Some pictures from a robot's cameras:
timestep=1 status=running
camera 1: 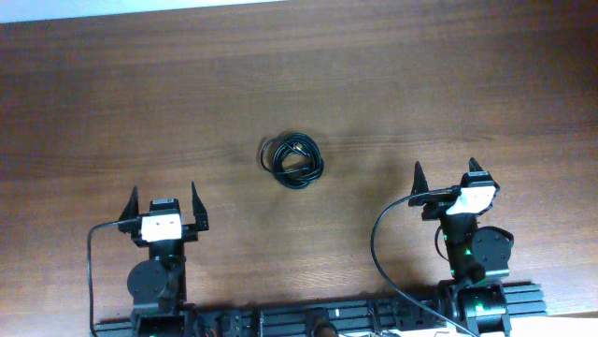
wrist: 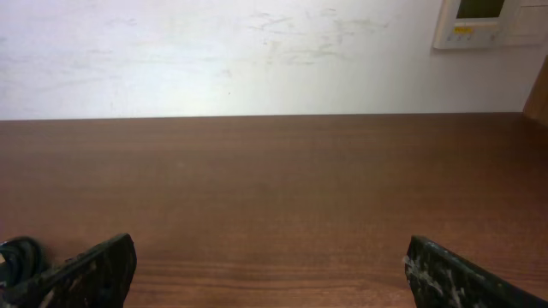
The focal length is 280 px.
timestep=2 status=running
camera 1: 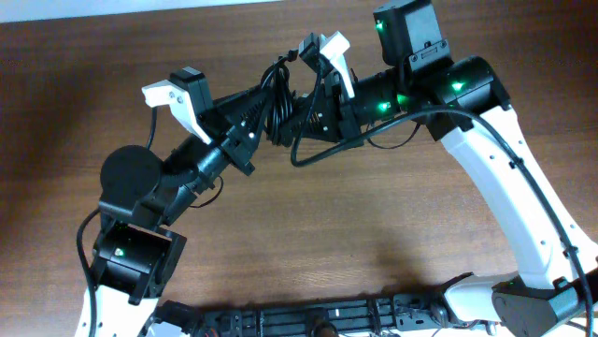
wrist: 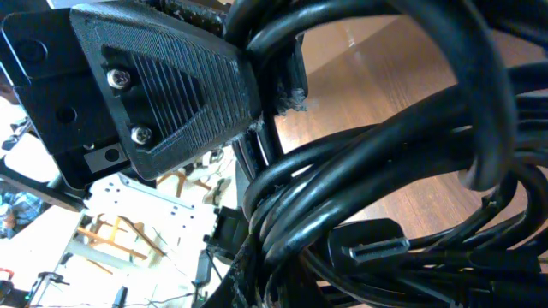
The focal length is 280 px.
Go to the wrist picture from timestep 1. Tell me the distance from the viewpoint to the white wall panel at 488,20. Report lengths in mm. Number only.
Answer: 521
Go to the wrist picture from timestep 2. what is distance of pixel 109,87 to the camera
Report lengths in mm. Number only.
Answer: 97
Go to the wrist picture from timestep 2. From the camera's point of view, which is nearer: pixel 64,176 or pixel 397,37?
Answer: pixel 64,176
